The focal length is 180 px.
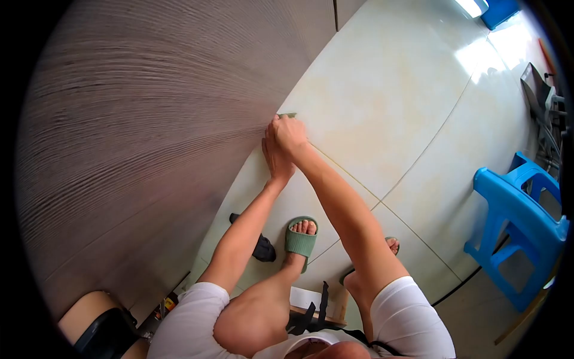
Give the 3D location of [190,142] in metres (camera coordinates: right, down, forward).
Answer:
(-0.114, -0.035, 0.178)

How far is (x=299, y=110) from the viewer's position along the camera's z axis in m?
0.478

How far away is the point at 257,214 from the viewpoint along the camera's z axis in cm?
37.7

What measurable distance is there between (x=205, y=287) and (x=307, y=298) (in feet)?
1.609

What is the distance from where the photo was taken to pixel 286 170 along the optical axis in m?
0.459

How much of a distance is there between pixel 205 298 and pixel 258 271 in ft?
1.637

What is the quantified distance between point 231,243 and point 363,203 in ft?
0.822

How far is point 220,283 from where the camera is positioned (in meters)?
0.248

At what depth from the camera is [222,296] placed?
8.49 inches

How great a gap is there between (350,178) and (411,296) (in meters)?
0.375

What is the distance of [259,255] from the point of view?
2.052 ft

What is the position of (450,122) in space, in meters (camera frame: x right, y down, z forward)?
(0.462, -0.153, 0.381)

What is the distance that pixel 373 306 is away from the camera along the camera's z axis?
0.583ft

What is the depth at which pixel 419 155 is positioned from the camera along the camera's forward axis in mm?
434

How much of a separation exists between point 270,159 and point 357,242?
12.27 inches

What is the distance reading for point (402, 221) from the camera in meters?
0.503

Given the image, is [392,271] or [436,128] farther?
[436,128]

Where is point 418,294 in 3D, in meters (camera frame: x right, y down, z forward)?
(0.163, 0.158, 0.159)

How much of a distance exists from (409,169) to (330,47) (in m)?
0.408
